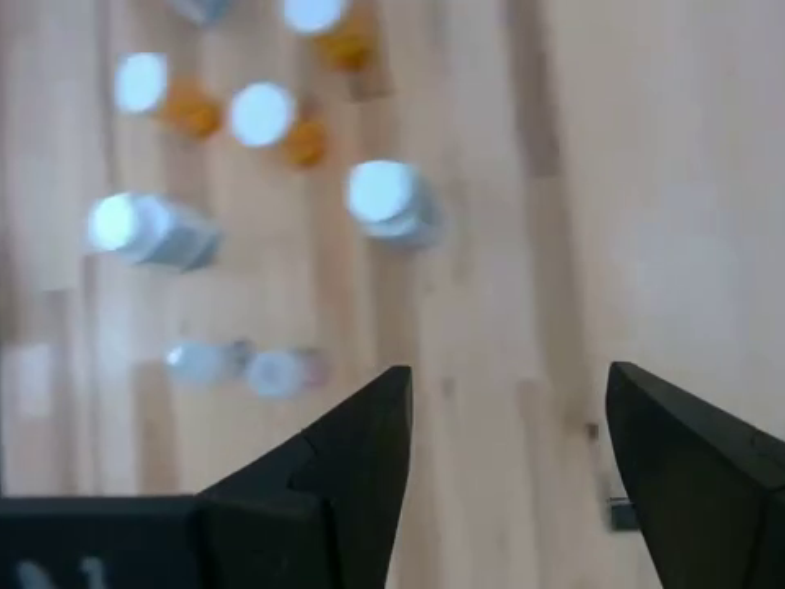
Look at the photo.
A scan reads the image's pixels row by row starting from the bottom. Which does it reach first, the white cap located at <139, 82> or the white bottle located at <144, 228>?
the white bottle

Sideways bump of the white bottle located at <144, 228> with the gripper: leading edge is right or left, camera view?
left

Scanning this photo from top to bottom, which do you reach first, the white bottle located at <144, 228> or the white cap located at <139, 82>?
the white cap

